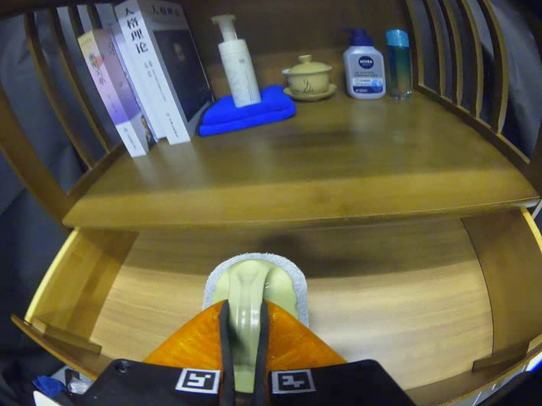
Query: i need the depth for the desk at <336, 163>
Result: 8.7 inches
Query: I need to know which is nearer the camera, the slim teal bottle at <399, 62> or the pale green brush at <245, 294>.
Result: the pale green brush
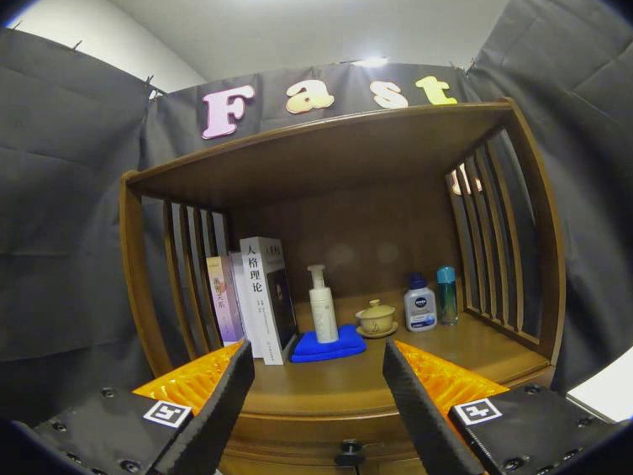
Query: i need the depth for the point at <282, 403>
Result: 11.9 inches
Query: I need to know which is nearer the camera, the point at <137, 113> or the closed drawer at <316, 439>.
Result: the closed drawer at <316, 439>
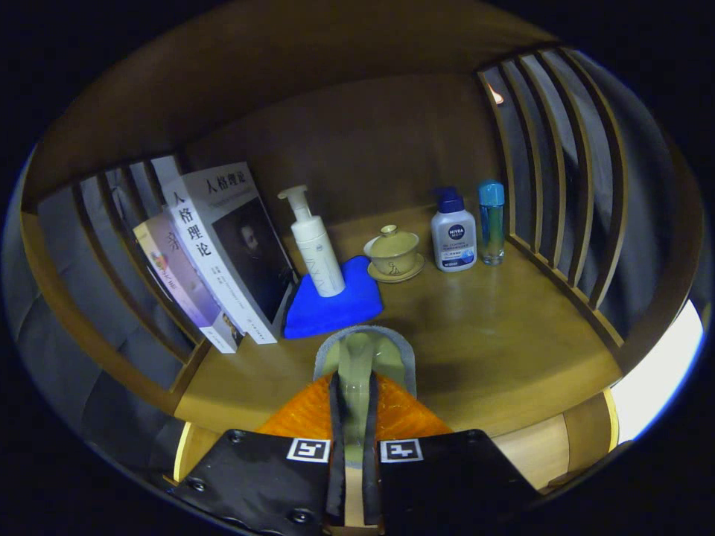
Query: i need the depth for the blue cloth at <331, 301>
Result: 12.5 inches
Query: I need to know which is nearer the camera, the point at <303, 355> or the point at <398, 285>.
Result: the point at <303, 355>
